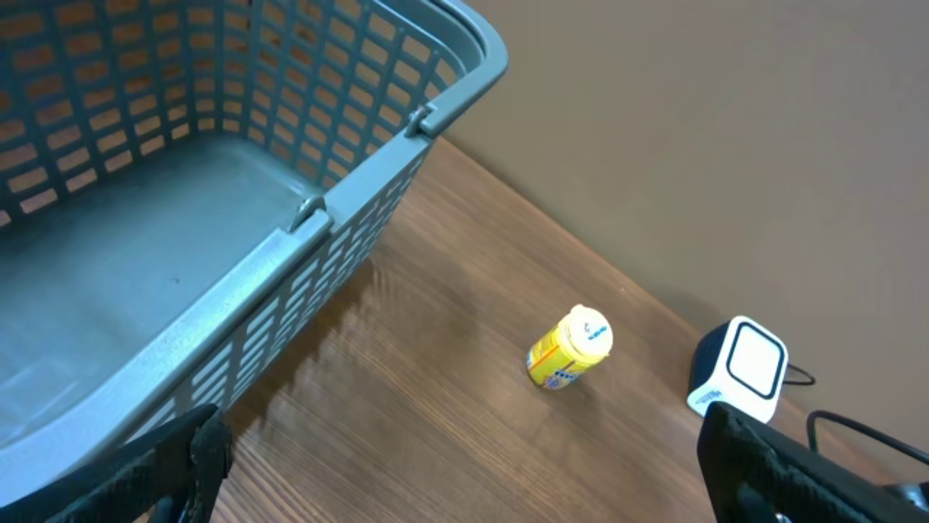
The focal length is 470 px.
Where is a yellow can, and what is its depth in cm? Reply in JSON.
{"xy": [575, 346], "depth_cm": 46.6}
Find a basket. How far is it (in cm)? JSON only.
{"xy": [221, 125], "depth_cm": 51.5}
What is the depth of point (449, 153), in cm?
72.2
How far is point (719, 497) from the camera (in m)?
0.088
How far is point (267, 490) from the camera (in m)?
0.370
